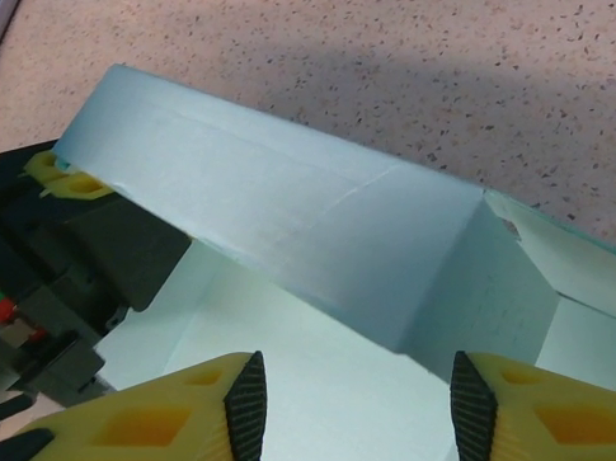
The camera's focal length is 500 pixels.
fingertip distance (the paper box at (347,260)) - 1 in
